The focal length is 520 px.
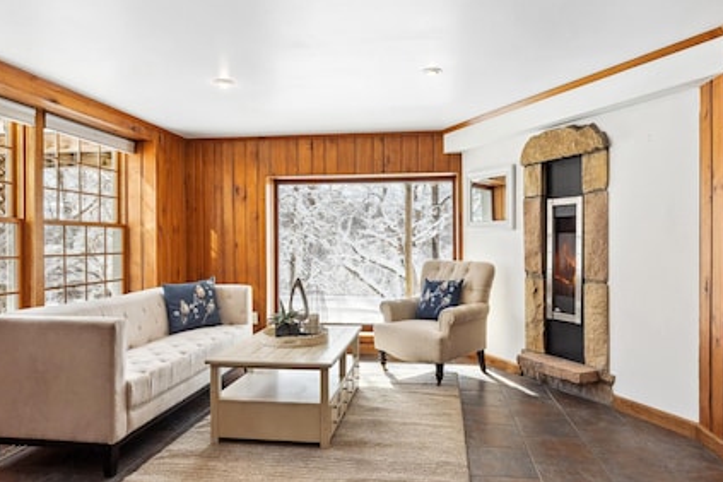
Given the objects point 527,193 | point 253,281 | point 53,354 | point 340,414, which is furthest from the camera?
point 253,281

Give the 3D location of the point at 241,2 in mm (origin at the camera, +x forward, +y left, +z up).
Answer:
(2502, 567, 1132)

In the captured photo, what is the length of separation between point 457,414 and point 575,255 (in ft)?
5.17

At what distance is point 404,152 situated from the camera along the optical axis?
17.3 ft

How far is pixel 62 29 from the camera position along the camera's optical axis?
2.82 metres

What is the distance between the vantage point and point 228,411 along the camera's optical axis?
9.64ft

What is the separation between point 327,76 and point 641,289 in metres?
2.57

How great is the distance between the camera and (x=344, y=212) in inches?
223

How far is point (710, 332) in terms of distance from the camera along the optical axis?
115 inches

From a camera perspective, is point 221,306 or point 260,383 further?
point 221,306

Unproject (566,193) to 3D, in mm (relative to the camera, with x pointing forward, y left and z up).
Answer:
(4095, -1634, 372)

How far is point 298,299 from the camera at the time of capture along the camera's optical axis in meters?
5.84

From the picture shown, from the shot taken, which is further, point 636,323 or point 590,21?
point 636,323

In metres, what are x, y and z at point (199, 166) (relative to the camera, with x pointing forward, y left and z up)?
(5.54, 1.71, 0.78)

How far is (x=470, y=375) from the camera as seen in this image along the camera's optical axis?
4.45 meters

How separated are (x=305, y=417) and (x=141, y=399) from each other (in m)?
0.88

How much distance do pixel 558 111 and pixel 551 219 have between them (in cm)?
85

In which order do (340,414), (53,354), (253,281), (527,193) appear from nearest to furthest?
(53,354) → (340,414) → (527,193) → (253,281)

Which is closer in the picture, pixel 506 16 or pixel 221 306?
pixel 506 16

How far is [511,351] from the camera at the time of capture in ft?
15.0

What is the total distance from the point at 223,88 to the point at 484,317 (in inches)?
110

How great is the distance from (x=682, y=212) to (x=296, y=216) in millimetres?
3685

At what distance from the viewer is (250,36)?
291cm
